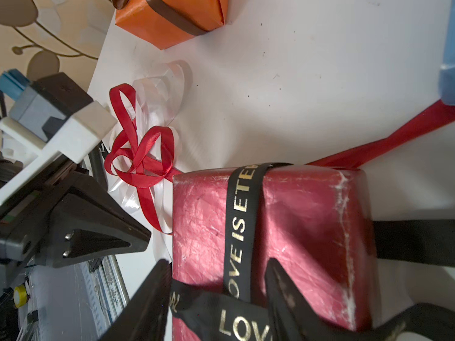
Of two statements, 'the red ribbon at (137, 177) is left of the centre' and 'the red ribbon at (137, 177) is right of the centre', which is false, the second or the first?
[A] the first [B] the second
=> B
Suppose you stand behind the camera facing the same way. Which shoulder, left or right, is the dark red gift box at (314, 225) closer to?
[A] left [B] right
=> B
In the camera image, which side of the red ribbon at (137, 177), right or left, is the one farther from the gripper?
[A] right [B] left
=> B
